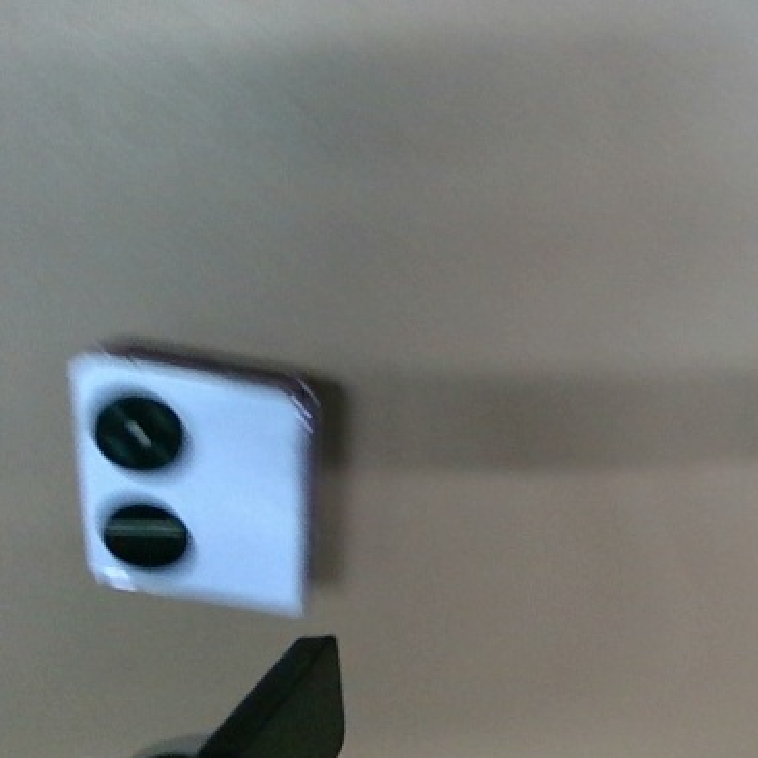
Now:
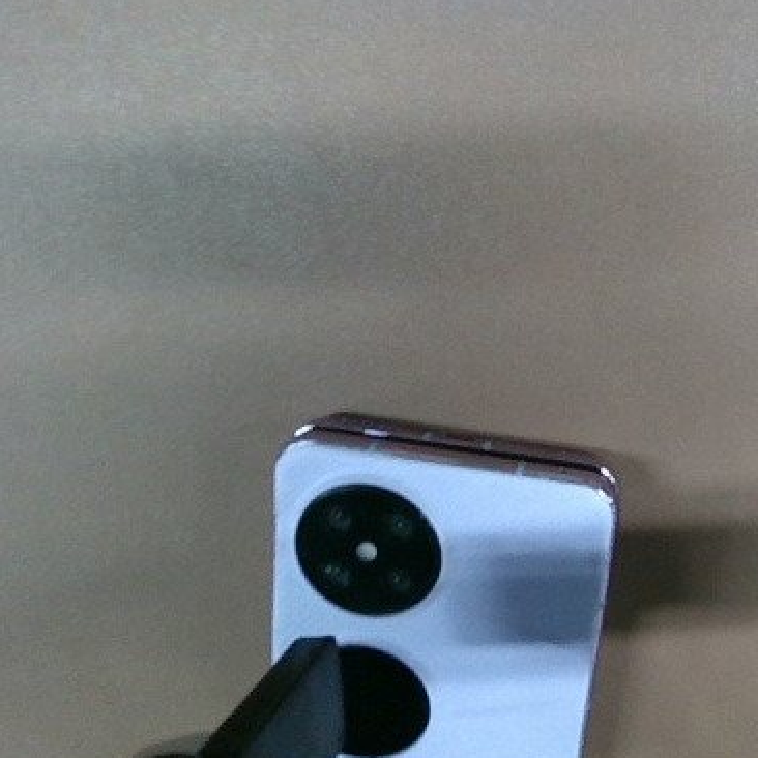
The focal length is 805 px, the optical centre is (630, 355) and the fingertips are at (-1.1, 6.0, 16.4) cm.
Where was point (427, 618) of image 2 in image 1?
[181, 479]
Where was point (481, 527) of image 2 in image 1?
[214, 420]
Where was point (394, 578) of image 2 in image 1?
[158, 453]
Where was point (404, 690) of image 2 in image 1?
[171, 527]
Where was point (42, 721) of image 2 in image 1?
out of view
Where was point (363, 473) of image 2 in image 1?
[135, 384]
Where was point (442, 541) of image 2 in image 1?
[189, 430]
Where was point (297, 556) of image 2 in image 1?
[94, 437]
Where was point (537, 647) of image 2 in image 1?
[258, 501]
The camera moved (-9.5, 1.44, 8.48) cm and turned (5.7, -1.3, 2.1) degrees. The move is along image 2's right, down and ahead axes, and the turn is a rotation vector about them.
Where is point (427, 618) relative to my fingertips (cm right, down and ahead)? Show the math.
In image 1: (181, 479)
Lens distortion: small
Without the rotation = (181, 479) rotated by (-5.7, 1.3, -2.1) degrees = (202, 577)
Disparity in x = 202 - 427 = -225 px
Pixels from centre = 202 - 630 = -428 px
Depth = (focal length * move right - pixels from centre * move ahead) / disparity = (805 * (-9.5) - (-428) * 8.48) / (-225) = (-7647.5 - (-3629.44)) / (-225) = -4018.06 / (-225) = 17.9 cm
Right of the camera = (x - centre x) * depth / focal length = (427 - 630) * 17.9 / 805 = -4.5 cm
Down from the camera = (y - centre y) * depth / focal length = (618 - 355) * 17.9 / 805 = 5.8 cm
From the fingertips = (right, down, depth) - fingertips = (-4.5, 5.8, 17.9) - (-1.1, 6.0, 16.4) = (-3.4, -0.2, 1.5) cm
Between the fingers? no
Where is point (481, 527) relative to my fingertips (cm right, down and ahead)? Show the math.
In image 1: (214, 420)
Lens distortion: small
Without the rotation = (214, 420) rotated by (-5.7, 1.3, -2.1) degrees = (235, 515)
Disparity in x = 235 - 481 = -246 px
Pixels from centre = 235 - 630 = -395 px
Depth = (focal length * move right - pixels from centre * move ahead) / disparity = (805 * (-9.5) - (-395) * 8.48) / (-246) = (-7647.5 - (-3349.6)) / (-246) = -4297.9 / (-246) = 17.5 cm
Right of the camera = (x - centre x) * depth / focal length = (481 - 630) * 17.5 / 805 = -3.2 cm
Down from the camera = (y - centre y) * depth / focal length = (527 - 355) * 17.5 / 805 = 3.7 cm
From the fingertips = (right, down, depth) - fingertips = (-3.2, 3.7, 17.5) - (-1.1, 6.0, 16.4) = (-2.1, -2.3, 1.1) cm
Between the fingers? no
